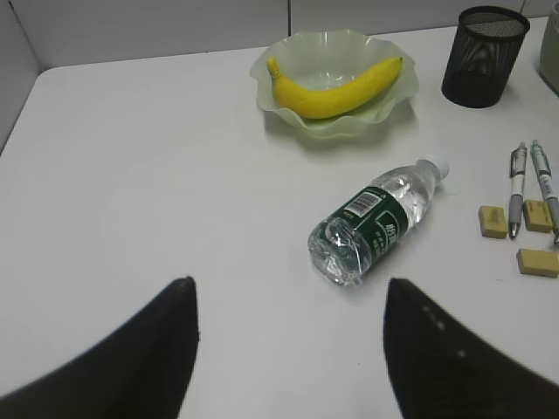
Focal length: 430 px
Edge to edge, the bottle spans 5.7 centimeters.
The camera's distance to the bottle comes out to 37.6 centimeters.
